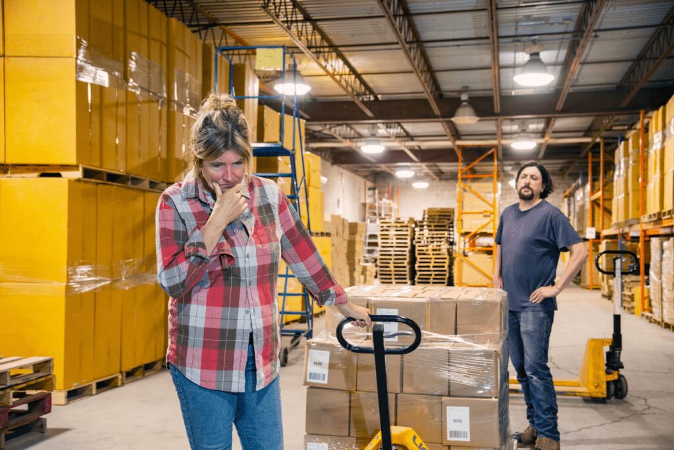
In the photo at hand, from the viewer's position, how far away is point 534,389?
411cm

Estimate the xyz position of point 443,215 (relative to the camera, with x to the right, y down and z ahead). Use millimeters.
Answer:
(3360, -291, 19469)

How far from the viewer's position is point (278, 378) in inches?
84.9

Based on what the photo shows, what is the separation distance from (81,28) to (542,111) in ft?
37.3

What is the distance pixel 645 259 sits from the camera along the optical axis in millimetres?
14617

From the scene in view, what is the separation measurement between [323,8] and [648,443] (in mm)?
8058

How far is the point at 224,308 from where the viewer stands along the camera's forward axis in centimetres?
193

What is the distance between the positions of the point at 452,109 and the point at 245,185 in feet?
45.8

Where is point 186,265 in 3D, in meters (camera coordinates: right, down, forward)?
(-0.45, 0.12, 1.84)

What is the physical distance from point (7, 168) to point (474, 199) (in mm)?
16004

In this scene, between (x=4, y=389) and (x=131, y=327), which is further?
(x=131, y=327)

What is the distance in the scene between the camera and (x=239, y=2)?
988cm

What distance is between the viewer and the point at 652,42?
1173 cm

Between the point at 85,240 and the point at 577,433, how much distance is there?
451cm

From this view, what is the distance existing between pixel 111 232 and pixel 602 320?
9735 mm

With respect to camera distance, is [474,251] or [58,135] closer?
[58,135]

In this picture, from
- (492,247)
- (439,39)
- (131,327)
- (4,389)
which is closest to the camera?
(4,389)

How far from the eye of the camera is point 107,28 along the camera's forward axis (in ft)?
19.5

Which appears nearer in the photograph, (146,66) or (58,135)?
(58,135)

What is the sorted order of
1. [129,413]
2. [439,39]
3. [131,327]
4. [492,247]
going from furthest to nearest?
[492,247]
[439,39]
[131,327]
[129,413]

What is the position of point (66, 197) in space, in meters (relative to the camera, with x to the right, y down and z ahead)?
(-2.36, -0.24, 5.38)

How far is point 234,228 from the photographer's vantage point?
1963 millimetres

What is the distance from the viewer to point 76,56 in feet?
17.9
